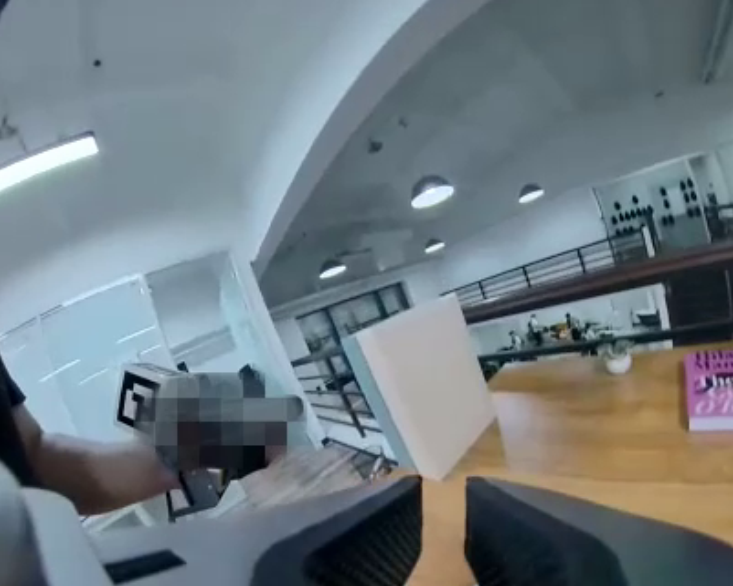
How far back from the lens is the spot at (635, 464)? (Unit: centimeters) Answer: The spot at (635, 464) sits about 22.6 centimeters away.
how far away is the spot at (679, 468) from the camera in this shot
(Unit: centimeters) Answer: Depth: 16.8 centimeters.
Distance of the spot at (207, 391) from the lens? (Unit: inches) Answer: Its depth is about 11.9 inches.
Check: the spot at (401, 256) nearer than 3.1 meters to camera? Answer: no
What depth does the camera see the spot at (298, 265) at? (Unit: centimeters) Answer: Somewhere near 559.2 centimeters.
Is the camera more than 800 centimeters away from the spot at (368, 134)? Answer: no
